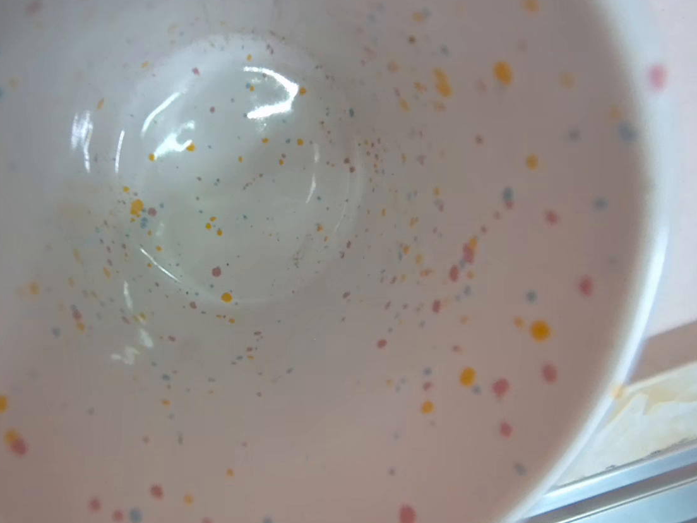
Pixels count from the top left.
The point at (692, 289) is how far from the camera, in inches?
Looks like 7.4 inches.

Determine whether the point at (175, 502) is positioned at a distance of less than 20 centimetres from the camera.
yes

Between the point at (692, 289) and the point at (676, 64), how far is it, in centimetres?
Looks like 7.8 centimetres.

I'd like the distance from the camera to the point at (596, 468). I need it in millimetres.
210 millimetres or so.

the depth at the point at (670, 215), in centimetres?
Somewhere near 17.6 centimetres.

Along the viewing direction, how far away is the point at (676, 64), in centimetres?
I'd estimate 15.9 centimetres.

